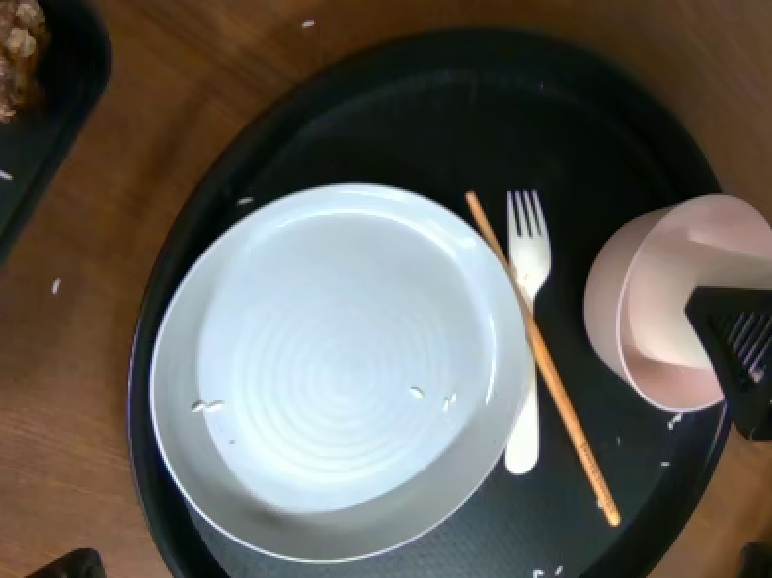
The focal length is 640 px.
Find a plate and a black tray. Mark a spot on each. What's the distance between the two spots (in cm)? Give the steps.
Plate: pixel (342, 363), depth: about 32.4 cm
Black tray: pixel (488, 109), depth: about 32.4 cm
Difference in the image plane: about 14.9 cm
Depth difference = 32.4 - 32.4 = 0.0 cm
Total distance = sqrt(difference in the image plane^2 + depth difference^2) = sqrt(14.9^2 + 0.0^2) = 14.9 cm
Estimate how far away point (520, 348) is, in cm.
34.6
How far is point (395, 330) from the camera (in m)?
0.331
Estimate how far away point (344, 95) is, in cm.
29.1
